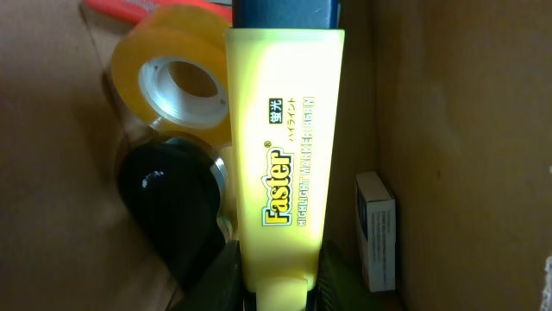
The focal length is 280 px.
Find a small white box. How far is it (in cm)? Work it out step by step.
Position in the image: (378, 225)
Endpoints: (375, 172), (378, 292)
Size in the image = √((378 − 375)² + (292 − 172)²) = 120 px
True size ≈ 5.9 cm
Depth = focal length × true size ÷ size in the image = 280 × 5.9 ÷ 120 = 13.8 cm
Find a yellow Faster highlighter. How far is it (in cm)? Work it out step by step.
Position in the image: (285, 148)
Endpoints: (235, 169), (329, 169)
Size in the image = 329 − 235 = 94 px
True size ≈ 2.2 cm
Depth = focal length × true size ÷ size in the image = 280 × 2.2 ÷ 94 = 6.6 cm
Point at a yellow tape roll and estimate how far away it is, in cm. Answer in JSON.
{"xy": [176, 73], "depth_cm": 11.1}
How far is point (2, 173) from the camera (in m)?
0.092
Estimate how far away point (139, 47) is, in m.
0.095
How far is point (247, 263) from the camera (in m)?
0.079
